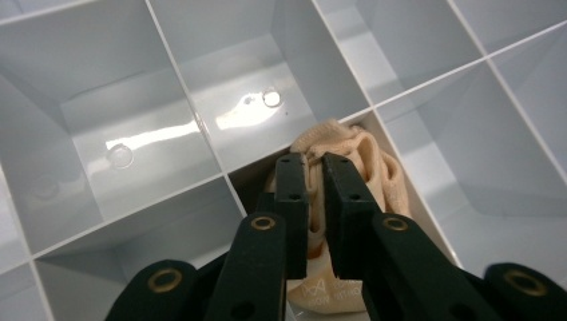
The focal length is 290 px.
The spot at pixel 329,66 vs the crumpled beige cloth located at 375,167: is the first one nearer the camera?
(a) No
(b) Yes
a
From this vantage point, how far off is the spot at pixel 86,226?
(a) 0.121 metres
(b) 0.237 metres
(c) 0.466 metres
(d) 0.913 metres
a
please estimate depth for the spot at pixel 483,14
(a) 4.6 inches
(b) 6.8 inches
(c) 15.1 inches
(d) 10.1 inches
b
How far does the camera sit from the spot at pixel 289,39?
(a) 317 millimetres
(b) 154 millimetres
b
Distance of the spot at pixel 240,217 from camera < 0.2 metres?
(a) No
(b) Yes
b
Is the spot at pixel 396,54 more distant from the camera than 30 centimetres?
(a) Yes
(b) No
b
